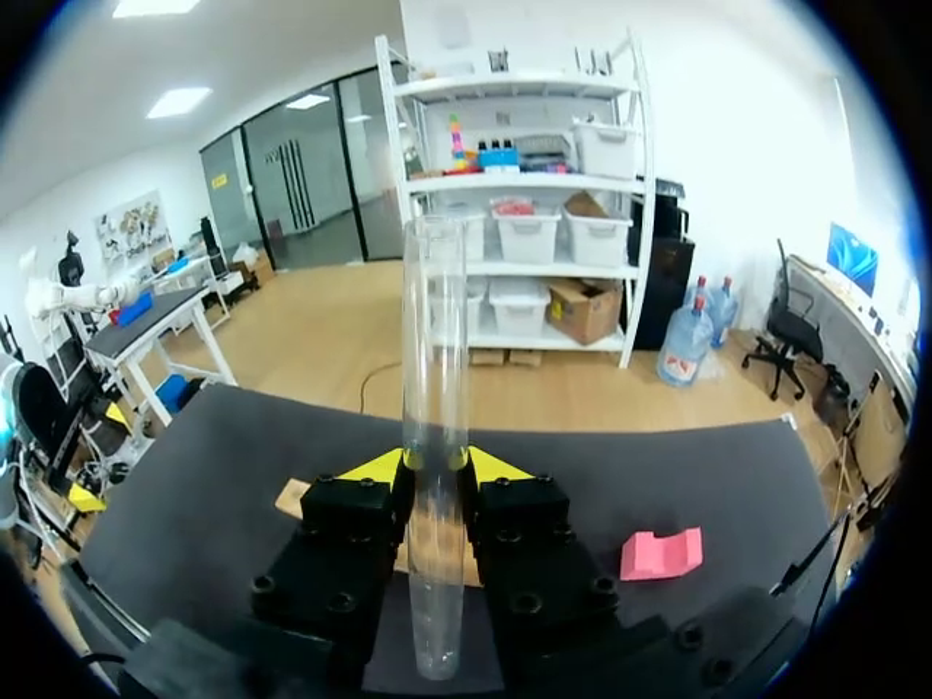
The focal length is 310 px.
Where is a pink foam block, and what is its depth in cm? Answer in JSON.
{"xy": [648, 557], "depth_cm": 18.1}
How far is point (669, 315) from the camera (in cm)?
145.5
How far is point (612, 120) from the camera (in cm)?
120.4
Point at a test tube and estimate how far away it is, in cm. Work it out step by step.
Location: (434, 254)
Opposite edges: (405, 448), (465, 448)
Apparent size = 465 − 405 = 60 px
Physical size ≈ 1.9 cm
Depth = focal length × physical size / apparent size = 310 × 1.9 / 60 = 9.8 cm
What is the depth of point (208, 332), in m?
1.34
